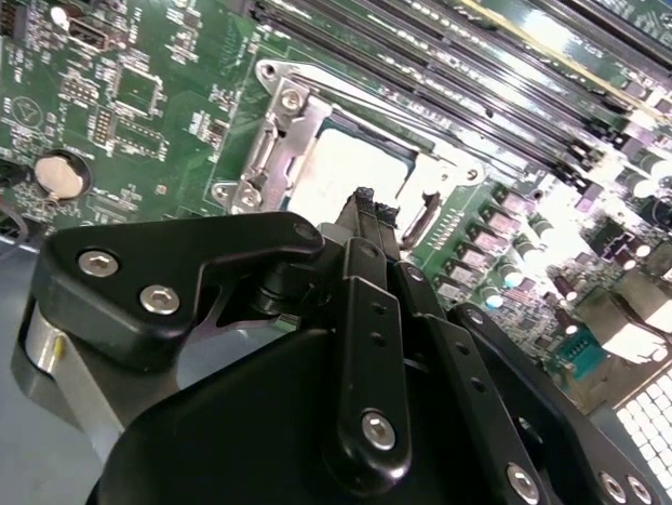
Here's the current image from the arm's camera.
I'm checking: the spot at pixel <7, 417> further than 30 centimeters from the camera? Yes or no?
no
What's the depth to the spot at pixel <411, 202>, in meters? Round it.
approximately 0.18 meters
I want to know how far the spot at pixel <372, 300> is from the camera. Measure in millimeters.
approximately 94 millimeters
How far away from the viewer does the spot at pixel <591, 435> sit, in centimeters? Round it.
approximately 9 centimeters
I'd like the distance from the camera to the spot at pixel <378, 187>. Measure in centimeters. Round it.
approximately 18 centimeters
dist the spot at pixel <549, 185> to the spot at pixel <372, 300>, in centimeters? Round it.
approximately 13 centimeters
